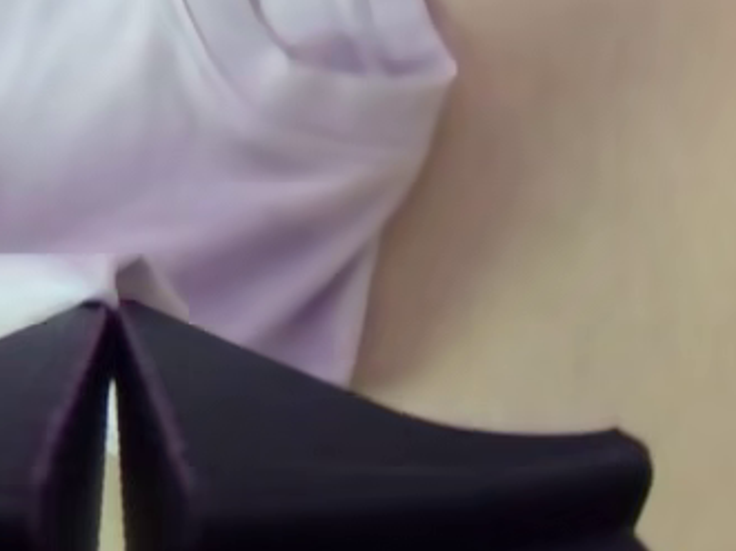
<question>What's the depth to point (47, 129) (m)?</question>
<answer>0.220 m from the camera.</answer>
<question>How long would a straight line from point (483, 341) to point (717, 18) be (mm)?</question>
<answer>Just about 136 mm.</answer>
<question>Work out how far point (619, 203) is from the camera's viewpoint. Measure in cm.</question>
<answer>Somewhere near 24.1 cm.</answer>
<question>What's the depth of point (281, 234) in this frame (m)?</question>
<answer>Maybe 0.223 m.</answer>
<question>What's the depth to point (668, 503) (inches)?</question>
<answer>Around 9.9 in.</answer>
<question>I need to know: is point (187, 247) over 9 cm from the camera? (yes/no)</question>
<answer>yes</answer>
